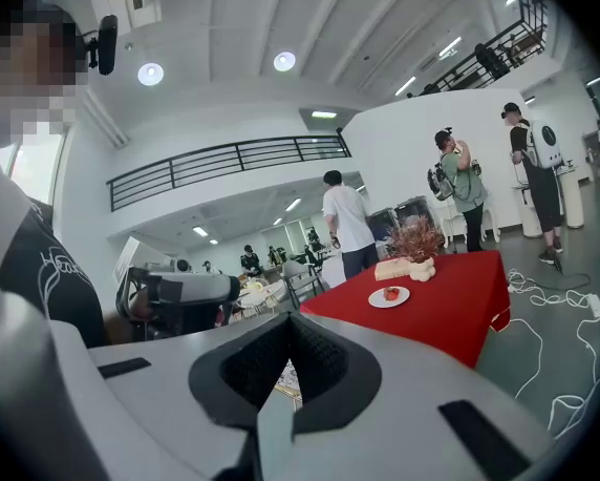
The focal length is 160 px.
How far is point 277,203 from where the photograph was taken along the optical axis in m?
4.38

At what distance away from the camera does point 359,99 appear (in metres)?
4.19

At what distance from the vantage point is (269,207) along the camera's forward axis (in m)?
4.41

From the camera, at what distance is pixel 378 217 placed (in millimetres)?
3392

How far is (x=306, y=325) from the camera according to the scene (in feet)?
0.29

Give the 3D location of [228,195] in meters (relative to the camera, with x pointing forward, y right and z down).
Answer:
(2.928, -1.435, -0.894)

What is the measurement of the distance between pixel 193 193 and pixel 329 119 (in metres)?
4.53

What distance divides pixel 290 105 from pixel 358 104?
2541 millimetres

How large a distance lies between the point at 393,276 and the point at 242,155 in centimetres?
370.9

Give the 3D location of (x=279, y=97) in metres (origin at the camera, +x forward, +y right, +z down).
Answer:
(3.465, -0.524, -3.977)

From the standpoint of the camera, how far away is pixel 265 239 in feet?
18.18

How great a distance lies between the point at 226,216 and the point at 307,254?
289.4 cm

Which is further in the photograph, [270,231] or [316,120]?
[270,231]

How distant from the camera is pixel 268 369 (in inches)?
3.11

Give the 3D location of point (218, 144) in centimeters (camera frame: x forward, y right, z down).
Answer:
(301.4, -183.5, -219.1)

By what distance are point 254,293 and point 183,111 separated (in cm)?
450.6

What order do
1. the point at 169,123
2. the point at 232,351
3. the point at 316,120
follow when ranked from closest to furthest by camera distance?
the point at 232,351 < the point at 169,123 < the point at 316,120

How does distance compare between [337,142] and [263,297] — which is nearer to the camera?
[263,297]

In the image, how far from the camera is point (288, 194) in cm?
413.6

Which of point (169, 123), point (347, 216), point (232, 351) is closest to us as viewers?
point (232, 351)

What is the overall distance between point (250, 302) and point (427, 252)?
5.241 feet

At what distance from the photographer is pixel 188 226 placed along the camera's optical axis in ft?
11.68

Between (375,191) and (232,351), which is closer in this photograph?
(232,351)
